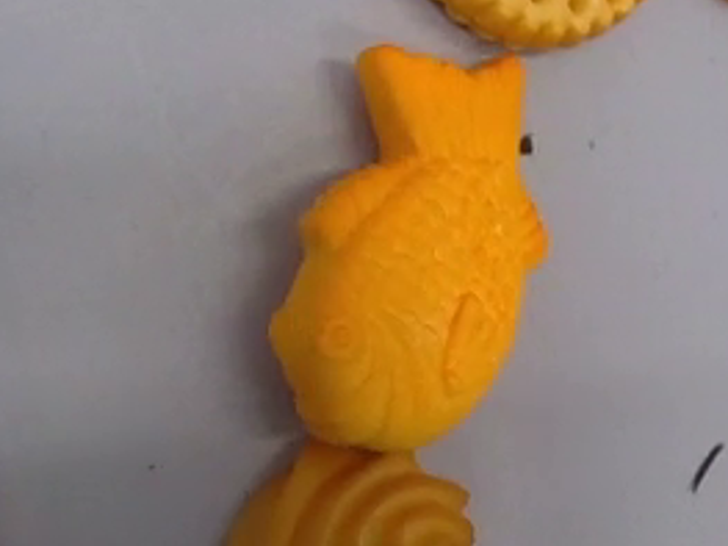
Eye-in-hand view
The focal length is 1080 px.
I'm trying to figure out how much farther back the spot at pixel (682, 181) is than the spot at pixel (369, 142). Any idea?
1.1 inches
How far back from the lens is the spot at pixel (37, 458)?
5.8 inches
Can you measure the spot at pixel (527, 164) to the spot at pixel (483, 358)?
1.5 inches
